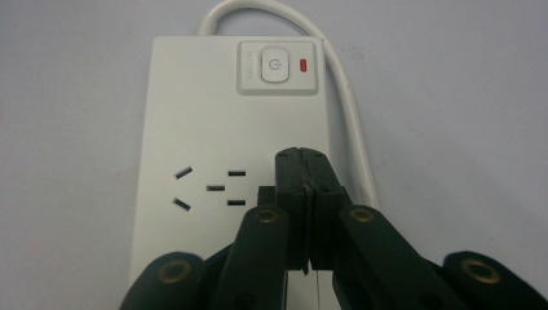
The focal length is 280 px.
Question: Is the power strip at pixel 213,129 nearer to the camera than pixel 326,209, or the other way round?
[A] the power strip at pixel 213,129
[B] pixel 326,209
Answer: B

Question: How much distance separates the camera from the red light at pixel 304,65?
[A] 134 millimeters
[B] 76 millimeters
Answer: A

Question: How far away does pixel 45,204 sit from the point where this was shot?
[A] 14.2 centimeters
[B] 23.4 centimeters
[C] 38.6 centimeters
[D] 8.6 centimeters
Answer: A

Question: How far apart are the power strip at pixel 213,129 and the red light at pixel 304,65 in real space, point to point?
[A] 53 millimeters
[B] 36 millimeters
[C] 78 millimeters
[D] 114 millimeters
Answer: A

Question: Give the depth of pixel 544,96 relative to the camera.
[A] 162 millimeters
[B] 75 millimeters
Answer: A

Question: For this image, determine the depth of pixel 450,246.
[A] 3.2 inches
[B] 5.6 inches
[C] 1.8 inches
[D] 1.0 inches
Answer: B

